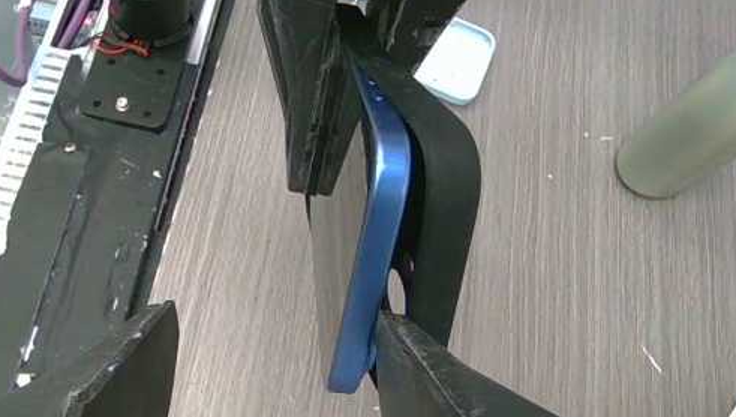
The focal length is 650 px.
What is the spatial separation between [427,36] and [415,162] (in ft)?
0.268

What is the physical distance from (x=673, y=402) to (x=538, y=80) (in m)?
0.281

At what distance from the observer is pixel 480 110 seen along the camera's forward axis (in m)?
0.567

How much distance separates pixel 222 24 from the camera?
0.549 metres

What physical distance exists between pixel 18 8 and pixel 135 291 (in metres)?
0.261

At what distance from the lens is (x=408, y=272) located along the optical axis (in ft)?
0.470

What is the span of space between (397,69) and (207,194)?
0.341 meters

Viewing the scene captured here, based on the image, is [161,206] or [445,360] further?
[161,206]

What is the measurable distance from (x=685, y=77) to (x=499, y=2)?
179mm

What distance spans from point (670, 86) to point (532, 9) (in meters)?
0.139

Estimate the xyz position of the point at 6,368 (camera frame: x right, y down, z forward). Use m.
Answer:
(-0.242, 0.107, 0.402)

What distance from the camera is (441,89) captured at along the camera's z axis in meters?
0.560

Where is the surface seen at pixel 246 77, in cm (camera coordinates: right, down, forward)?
(-10.1, -10.8, 53.4)

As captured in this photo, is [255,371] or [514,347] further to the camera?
[514,347]

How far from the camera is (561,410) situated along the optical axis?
47.6 centimetres

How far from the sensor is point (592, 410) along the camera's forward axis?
481mm

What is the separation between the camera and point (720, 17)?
2.177 feet

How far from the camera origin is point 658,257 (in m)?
0.544

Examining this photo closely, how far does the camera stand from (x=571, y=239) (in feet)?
1.755

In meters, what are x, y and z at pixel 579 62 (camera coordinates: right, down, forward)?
(0.183, -0.128, 0.608)

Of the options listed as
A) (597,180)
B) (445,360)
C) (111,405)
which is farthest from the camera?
(597,180)

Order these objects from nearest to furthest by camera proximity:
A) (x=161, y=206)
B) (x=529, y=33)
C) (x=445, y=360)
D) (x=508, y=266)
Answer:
(x=445, y=360) → (x=161, y=206) → (x=508, y=266) → (x=529, y=33)

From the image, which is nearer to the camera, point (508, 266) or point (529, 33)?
point (508, 266)
